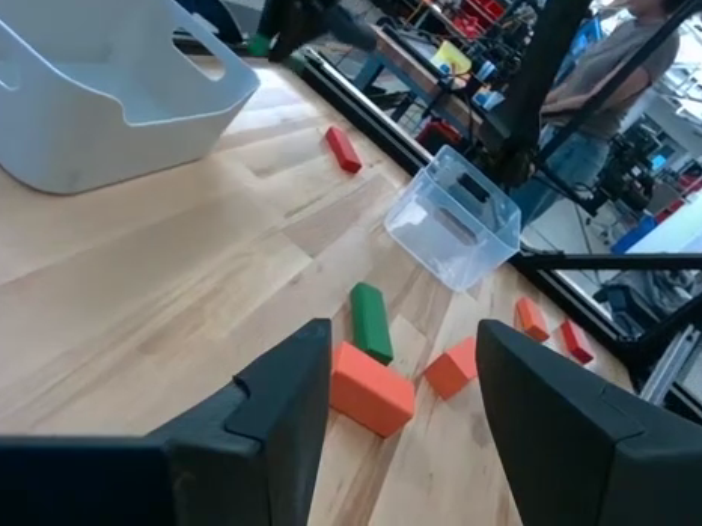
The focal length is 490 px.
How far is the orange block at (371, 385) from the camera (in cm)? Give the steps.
Actual size: about 3.8 cm
Edge pixels: (352, 418), (383, 366)
Size in the image = sqrt((383 - 352)^2 + (418 - 366)^2) = 61 px
Distance = focal length * actual size / size in the image = 490 * 3.8 / 61 = 30.5 cm
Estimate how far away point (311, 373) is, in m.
0.08
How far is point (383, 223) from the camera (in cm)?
56.4
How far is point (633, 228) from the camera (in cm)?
397.9
